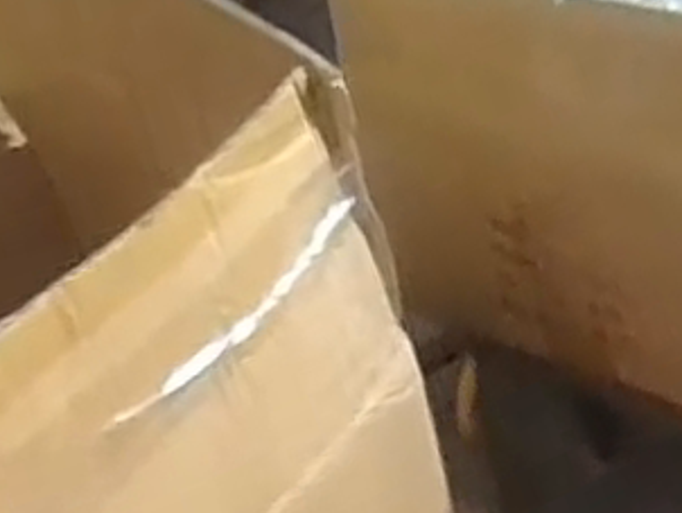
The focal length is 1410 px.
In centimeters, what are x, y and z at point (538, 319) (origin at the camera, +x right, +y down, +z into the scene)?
(10.6, 3.4, 75.1)

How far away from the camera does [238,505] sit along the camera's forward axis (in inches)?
24.91

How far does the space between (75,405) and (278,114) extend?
147 millimetres

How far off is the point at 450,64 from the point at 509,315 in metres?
0.16

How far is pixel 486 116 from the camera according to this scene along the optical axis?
685 mm

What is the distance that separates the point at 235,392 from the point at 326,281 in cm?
6.4

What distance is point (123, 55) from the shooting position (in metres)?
0.91

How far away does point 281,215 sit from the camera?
0.61 metres

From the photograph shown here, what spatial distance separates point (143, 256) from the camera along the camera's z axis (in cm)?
55.2

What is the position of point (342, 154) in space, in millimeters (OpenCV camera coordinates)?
(1, -45, 630)

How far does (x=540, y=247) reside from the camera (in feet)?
2.39

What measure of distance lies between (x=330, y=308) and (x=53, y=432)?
15.0cm

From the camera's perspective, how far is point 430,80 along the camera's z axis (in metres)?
0.68

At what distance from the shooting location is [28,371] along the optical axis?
0.53 metres

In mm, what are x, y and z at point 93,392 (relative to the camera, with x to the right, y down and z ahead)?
(-93, 50, 552)

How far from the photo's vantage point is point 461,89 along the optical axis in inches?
26.63

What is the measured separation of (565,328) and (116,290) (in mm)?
287
